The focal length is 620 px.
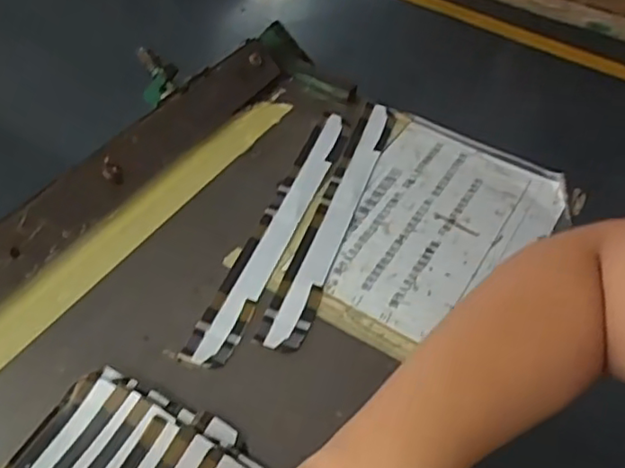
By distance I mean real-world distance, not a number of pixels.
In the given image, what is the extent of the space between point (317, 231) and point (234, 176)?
3.28 inches

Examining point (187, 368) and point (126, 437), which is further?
point (187, 368)

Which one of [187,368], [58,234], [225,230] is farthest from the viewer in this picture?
[225,230]

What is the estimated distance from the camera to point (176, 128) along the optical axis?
487 mm

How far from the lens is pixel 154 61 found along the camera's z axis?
0.495 meters

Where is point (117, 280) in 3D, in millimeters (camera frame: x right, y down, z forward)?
(-128, 31, 396)

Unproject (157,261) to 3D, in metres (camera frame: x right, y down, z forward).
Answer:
(-0.105, 0.019, 0.413)

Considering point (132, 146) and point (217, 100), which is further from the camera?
point (217, 100)

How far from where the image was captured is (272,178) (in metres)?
0.480

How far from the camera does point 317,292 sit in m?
0.412

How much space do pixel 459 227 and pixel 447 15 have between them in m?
1.968

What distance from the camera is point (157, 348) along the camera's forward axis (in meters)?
0.368

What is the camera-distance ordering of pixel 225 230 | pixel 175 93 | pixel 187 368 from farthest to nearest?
1. pixel 175 93
2. pixel 225 230
3. pixel 187 368

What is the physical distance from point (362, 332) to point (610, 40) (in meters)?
2.089

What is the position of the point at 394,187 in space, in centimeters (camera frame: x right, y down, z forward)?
(6.3, -3.6, 48.7)

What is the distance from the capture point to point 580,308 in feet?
1.044

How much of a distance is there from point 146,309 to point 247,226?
10.0 cm

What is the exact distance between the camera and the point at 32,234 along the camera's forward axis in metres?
0.390

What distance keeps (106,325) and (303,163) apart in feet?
0.661

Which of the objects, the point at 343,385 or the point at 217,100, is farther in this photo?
the point at 217,100

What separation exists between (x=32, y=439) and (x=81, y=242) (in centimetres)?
13.6

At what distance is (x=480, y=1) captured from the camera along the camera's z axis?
228.0 cm

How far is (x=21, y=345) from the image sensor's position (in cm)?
35.8
